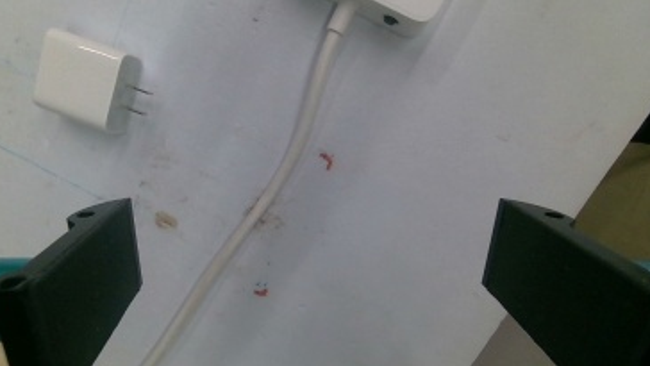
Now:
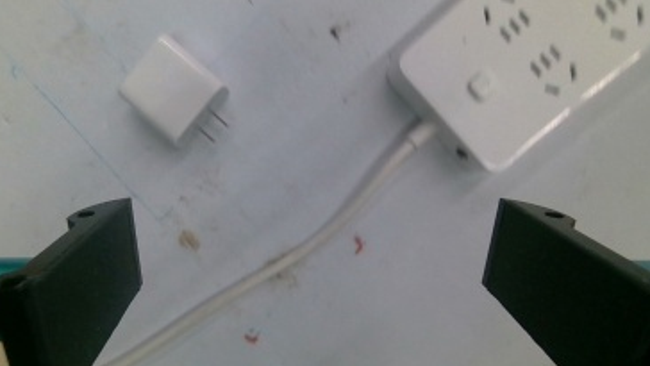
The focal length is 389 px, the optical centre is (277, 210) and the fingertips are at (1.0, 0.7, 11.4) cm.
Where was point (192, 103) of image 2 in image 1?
[105, 85]
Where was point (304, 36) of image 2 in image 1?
out of view
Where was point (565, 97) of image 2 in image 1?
out of view
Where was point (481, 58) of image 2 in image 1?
out of view
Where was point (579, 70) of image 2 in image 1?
out of view
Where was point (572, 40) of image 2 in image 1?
out of view
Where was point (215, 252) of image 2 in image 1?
[193, 222]
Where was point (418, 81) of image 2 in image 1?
out of view
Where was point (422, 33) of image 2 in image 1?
out of view
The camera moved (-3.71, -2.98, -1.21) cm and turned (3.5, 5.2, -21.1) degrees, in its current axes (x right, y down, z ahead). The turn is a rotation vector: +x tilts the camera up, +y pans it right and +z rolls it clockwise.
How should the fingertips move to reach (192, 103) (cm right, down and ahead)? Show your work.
Same point in image 1: (105, 85)
Lens distortion: small
With the camera's turn undone = (105, 85) rotated by (-3.5, -5.2, 21.1) degrees = (121, 46)
Shift in x = 121 - 192 = -71 px
Pixels from centre = 121 - 277 = -156 px
Depth = (focal length * move right - pixels from centre * move ahead) / shift = (389 * (-3.71) - (-156) * (-1.21)) / (-71) = (-1443.19 - 188.76) / (-71) = -1631.95 / (-71) = 23.0 cm
Right of the camera = (x - centre x) * depth / focal length = (192 - 277) * 23.0 / 389 = -5.0 cm
Down from the camera = (y - centre y) * depth / focal length = (103 - 210) * 23.0 / 389 = -6.3 cm
Offset = (right, down, depth) - fingertips = (-5.0, -6.3, 23.0) - (1.0, 0.7, 11.4) = (-6.0, -7.0, 11.6) cm
If I closed now, would that point be between the fingertips? no
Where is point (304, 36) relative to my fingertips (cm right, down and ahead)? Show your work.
Same point in image 1: out of view, so can't triangulate
Estimated depth ~ 24.4 cm
Right of the camera = (x - centre x) * depth / focal length = (304 - 277) * 24.4 / 389 = 1.7 cm
Down from the camera = (y - centre y) * depth / focal length = (36 - 210) * 24.4 / 389 = -10.9 cm
Offset = (right, down, depth) - fingertips = (1.7, -10.9, 24.4) - (1.0, 0.7, 11.4) = (0.7, -11.6, 13.0) cm
If I closed now, would that point be between the fingertips? no
